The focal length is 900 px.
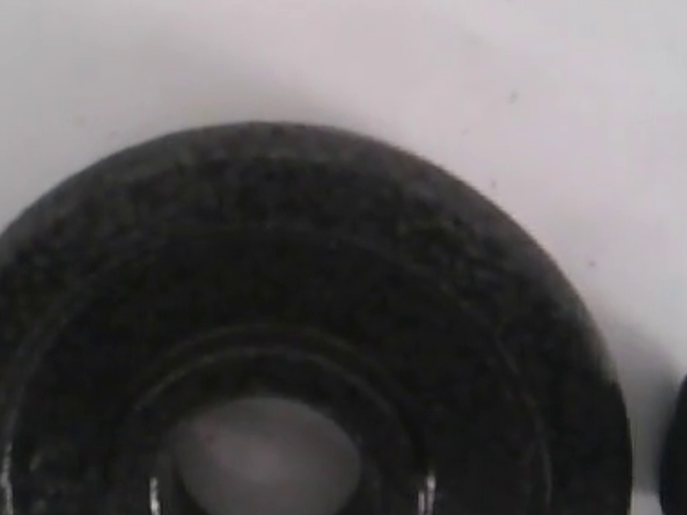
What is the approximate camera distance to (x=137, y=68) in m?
0.115

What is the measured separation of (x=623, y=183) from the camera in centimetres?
11.8

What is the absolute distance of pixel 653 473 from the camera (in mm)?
127

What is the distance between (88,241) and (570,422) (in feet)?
0.200

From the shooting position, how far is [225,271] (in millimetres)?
106

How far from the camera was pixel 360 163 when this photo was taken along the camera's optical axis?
0.104 m

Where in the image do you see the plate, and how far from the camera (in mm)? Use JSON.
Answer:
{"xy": [452, 353], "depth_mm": 108}

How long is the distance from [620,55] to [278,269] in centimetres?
5.1

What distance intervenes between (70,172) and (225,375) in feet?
0.112

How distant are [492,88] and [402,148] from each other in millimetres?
15

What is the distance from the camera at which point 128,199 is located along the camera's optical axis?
103 millimetres

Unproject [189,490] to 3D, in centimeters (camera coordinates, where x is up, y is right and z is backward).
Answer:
(-3.1, -2.1, -12.1)

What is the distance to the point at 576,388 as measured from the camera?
0.360 ft

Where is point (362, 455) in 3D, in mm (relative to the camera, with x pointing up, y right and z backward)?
(-24, 2, -113)

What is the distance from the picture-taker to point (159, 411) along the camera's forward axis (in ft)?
0.361
